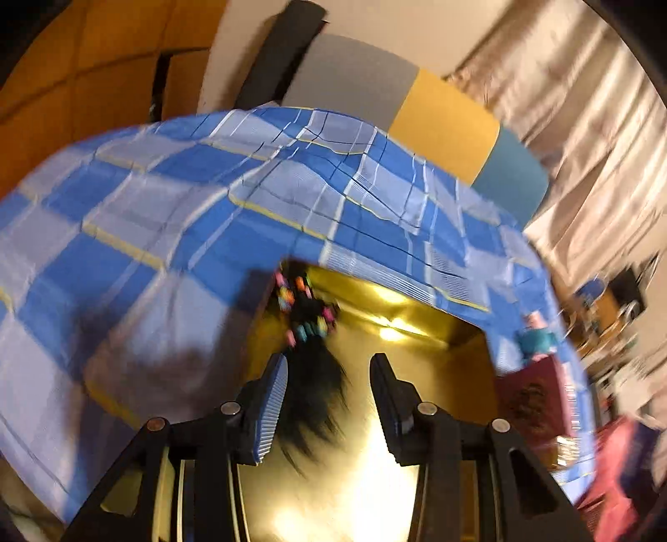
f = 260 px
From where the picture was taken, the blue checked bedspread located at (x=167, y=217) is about 27.2 centimetres away.
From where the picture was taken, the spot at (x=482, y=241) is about 64.6 centimetres away.
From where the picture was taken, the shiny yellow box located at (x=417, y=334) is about 31.0 centimetres away.
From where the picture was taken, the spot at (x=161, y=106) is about 63.6 centimetres away.
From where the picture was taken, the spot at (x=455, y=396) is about 27.6 centimetres away.
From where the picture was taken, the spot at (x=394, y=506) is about 17.6 centimetres away.
